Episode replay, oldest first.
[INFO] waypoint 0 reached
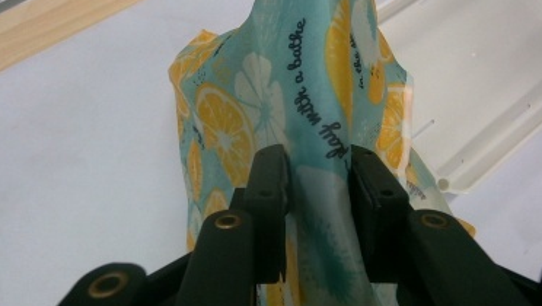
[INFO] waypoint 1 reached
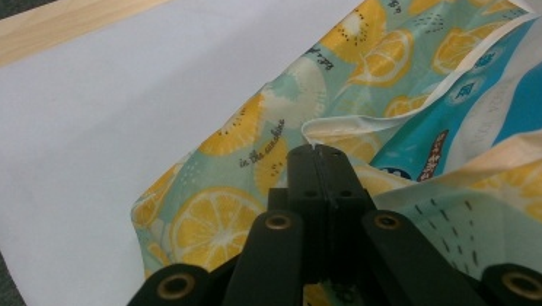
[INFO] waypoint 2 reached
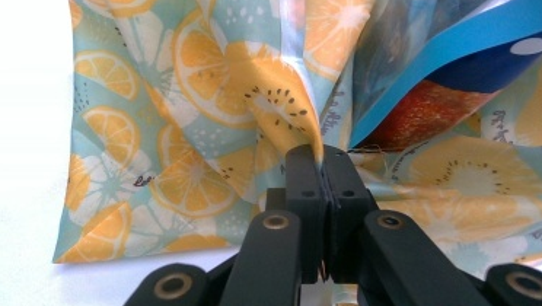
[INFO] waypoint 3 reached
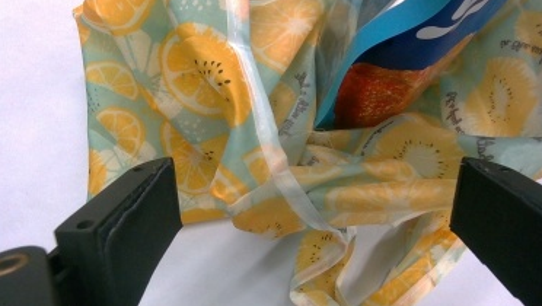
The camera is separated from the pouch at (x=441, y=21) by 3.9 inches.
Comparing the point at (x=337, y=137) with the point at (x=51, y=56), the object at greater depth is the point at (x=51, y=56).
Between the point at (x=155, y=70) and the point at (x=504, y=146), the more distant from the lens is the point at (x=155, y=70).
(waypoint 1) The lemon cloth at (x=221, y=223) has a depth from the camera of 6.9 inches.
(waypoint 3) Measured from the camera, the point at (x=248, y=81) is 4.2 inches away.
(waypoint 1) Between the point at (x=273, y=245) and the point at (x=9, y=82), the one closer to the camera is the point at (x=273, y=245).
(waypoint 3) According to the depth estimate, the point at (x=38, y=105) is 8.0 inches from the camera.
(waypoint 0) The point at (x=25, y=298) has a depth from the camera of 11.5 inches.
